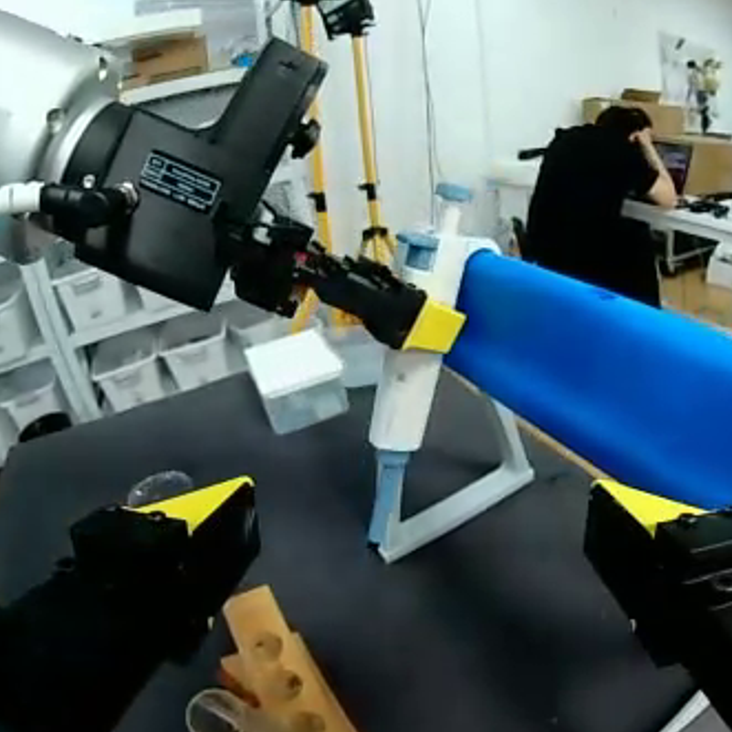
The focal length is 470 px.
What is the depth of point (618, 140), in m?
1.47
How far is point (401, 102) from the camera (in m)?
2.33
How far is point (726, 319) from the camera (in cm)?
229.4
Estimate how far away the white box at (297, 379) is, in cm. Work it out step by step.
Actual size ≈ 10.6 cm
Edges: (259, 394), (342, 363)
Apparent size = √((342 − 259)² + (394 − 363)²) = 89 px
Distance from the camera = focal length × actual size ÷ apparent size = 470 × 10.6 ÷ 89 = 56.0 cm
